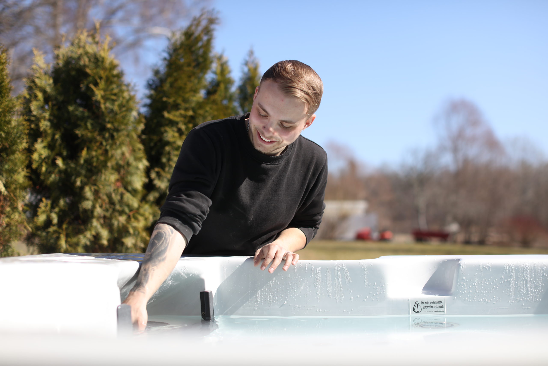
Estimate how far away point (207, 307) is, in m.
1.691
